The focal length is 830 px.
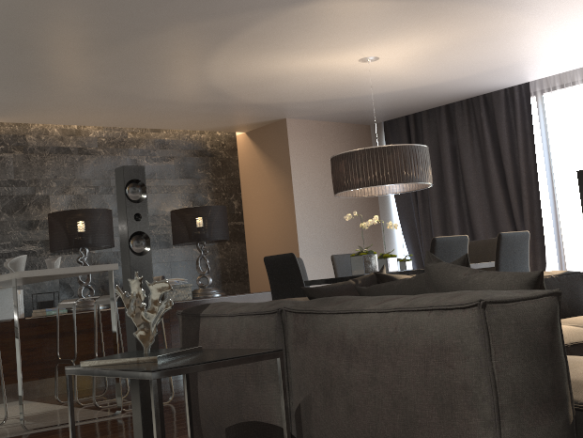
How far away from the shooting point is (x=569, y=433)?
1998 mm

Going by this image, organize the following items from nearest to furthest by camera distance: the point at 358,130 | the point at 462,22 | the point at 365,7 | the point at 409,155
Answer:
the point at 365,7, the point at 462,22, the point at 409,155, the point at 358,130

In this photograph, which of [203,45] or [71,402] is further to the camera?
[203,45]

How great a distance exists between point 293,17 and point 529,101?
3899 mm

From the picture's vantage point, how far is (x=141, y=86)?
6.90 metres

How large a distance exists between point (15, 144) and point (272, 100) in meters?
2.51

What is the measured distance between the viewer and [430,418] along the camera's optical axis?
2.08 metres

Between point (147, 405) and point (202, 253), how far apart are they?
5.61m

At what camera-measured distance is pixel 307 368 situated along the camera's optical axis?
2650mm

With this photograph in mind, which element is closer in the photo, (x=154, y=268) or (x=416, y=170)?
(x=416, y=170)

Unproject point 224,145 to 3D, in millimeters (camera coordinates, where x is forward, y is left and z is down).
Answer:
(9471, 761, -848)

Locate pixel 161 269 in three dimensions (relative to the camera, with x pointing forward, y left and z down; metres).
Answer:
(8.80, 1.37, 0.53)

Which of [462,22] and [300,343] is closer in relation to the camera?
[300,343]

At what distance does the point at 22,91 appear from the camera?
265 inches

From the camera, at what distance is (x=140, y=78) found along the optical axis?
6.65 m

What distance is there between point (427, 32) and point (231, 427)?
384cm

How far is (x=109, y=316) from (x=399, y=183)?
3069 millimetres

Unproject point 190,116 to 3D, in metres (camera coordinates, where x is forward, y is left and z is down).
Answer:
(8.27, 1.01, -1.03)

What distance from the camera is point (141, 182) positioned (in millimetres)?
3238

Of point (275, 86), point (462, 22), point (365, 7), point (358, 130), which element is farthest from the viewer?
point (358, 130)

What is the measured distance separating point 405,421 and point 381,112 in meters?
7.07

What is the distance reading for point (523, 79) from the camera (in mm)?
7998

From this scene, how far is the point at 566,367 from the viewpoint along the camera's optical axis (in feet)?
6.72
